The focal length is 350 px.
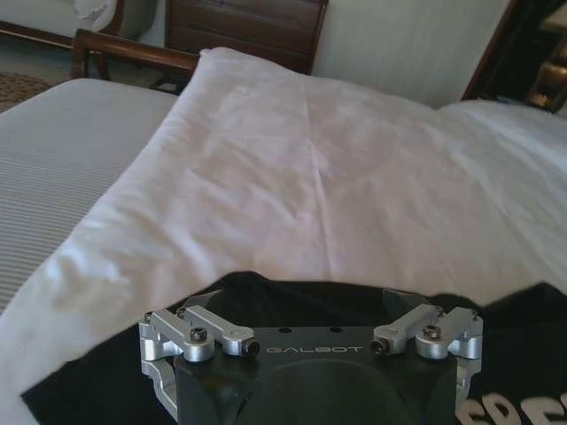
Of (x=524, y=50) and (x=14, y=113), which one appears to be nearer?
(x=14, y=113)

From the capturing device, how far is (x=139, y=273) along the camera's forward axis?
350 millimetres

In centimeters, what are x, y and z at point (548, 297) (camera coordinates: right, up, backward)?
(31.8, -9.8, -41.7)

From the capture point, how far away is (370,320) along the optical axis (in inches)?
13.79

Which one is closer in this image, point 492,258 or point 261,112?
point 492,258

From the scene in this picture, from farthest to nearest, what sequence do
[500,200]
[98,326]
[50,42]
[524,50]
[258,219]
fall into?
[524,50]
[50,42]
[500,200]
[258,219]
[98,326]

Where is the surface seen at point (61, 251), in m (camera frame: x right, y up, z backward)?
(-0.244, -0.038, -0.379)

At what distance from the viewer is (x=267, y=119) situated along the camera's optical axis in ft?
2.621

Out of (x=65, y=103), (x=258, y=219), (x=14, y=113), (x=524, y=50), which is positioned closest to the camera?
(x=258, y=219)

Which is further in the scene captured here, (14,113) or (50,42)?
(50,42)

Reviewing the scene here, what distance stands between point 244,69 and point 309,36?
5.813 feet

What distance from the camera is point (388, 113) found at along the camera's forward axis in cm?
108.3

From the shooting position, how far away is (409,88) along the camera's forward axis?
10.947 feet

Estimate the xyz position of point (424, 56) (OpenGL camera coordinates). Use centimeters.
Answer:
(128.4, 147.1, -318.0)

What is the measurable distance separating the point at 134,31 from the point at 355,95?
7.138 feet

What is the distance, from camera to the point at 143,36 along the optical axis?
2928 millimetres

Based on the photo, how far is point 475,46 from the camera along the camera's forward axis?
10.307 feet

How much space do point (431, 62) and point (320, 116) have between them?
2.904m

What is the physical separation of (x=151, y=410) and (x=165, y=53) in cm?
140.1

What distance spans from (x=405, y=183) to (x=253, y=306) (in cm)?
45.1

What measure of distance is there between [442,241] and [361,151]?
301 millimetres

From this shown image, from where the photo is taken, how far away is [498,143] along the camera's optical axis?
1.151 metres

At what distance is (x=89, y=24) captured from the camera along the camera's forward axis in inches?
93.46
